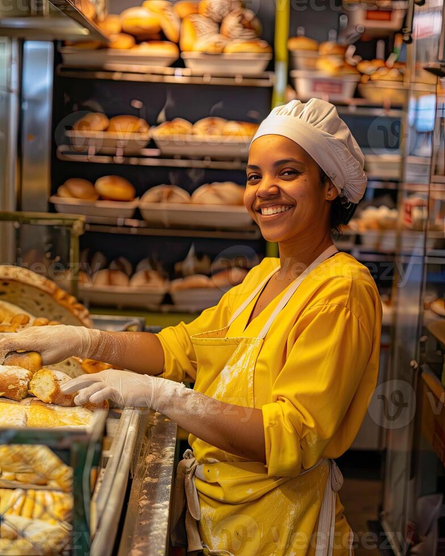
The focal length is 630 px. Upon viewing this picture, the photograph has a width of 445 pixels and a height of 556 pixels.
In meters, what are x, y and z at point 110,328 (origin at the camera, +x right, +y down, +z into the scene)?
(-0.41, 0.19, 2.31)

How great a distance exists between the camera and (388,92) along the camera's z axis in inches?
142

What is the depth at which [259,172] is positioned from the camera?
1.47 meters

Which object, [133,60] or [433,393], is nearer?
[433,393]

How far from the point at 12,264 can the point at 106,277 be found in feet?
3.78

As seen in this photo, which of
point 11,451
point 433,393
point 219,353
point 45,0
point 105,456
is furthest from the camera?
point 433,393

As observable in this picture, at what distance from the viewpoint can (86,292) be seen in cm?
363

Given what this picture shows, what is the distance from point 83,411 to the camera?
127 cm

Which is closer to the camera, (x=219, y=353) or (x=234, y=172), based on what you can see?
(x=219, y=353)

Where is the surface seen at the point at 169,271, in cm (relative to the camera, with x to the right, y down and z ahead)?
(-32, -4, 390)

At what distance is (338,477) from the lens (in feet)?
4.63

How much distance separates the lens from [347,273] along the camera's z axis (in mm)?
1350

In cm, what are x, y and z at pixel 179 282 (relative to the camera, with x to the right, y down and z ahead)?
(-25, 2, 364)

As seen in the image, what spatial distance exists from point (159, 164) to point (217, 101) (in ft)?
2.02

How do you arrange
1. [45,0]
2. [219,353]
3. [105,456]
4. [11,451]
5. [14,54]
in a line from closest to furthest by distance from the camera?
[11,451], [105,456], [219,353], [45,0], [14,54]

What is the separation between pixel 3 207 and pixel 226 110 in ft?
4.63

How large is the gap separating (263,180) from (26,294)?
82 centimetres

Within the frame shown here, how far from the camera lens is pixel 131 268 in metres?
3.85

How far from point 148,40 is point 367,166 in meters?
1.45

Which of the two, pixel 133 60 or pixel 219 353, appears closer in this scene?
pixel 219 353

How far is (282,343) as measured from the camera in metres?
1.33

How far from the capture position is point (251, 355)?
138cm

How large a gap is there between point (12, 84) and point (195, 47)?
994mm
